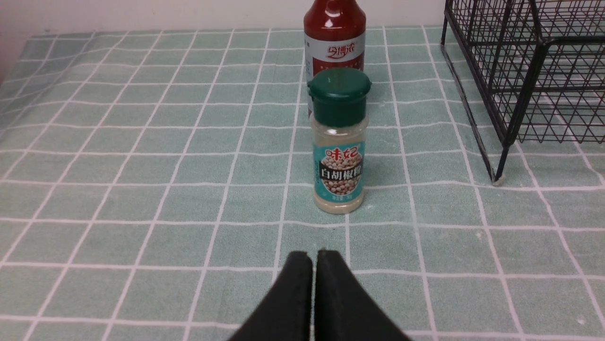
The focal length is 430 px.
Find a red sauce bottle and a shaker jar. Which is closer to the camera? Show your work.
Red sauce bottle: at (334, 42), depth ≈ 33.3 cm
Shaker jar: at (338, 141), depth ≈ 27.0 cm
Comparison: 27.0 < 33.3
Closer to the camera: shaker jar
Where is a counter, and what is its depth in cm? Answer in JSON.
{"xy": [141, 198], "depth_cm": 33.9}
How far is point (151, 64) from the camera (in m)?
0.507
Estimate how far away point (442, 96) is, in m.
0.420
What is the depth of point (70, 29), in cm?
59.6
